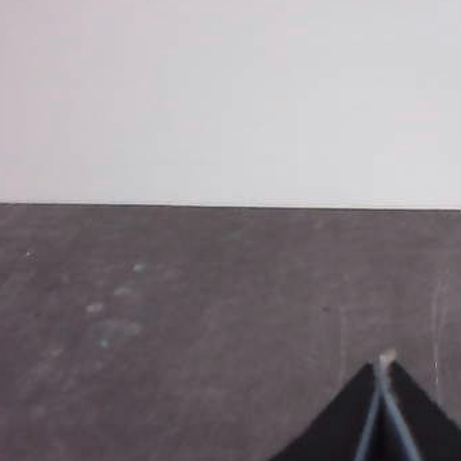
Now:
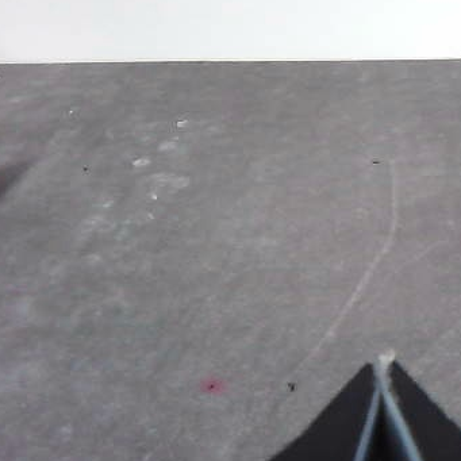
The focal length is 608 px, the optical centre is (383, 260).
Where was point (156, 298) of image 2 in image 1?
[97, 454]
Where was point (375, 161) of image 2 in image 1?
[325, 308]
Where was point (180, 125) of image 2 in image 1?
[137, 269]
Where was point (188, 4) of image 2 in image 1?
[155, 155]
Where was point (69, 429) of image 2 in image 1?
out of view
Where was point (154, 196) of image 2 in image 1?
[105, 344]
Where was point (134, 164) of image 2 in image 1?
[87, 309]
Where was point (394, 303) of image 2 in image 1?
hidden
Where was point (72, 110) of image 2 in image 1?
[29, 252]
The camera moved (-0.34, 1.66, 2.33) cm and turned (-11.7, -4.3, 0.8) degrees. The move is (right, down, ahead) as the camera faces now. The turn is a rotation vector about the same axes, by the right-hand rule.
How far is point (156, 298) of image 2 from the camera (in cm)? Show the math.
Same point in image 1: (97, 454)
Lens distortion: small
With the camera's turn undone = (97, 454) rotated by (11.7, 4.3, -0.8) degrees = (163, 323)
Shift in y = 323 - 298 = 25 px
Pixels from centre = 323 - 260 = 63 px
Depth = (focal length * move down - pixels from centre * move ahead) / shift = (608 * 1.66 - 63 * 2.33) / 25 = (1009.28 - 146.79) / 25 = 862.49 / 25 = 34.5 cm
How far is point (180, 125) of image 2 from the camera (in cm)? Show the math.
Same point in image 1: (137, 269)
Lens distortion: small
With the camera's turn undone = (137, 269) rotated by (11.7, 4.3, -0.8) degrees = (184, 148)
Shift in y = 148 - 125 = 23 px
Pixels from centre = 148 - 260 = -112 px
Depth = (focal length * move down - pixels from centre * move ahead) / shift = (608 * 1.66 - (-112) * 2.33) / 23 = (1009.28 - (-260.96)) / 23 = 1270.24 / 23 = 55.2 cm
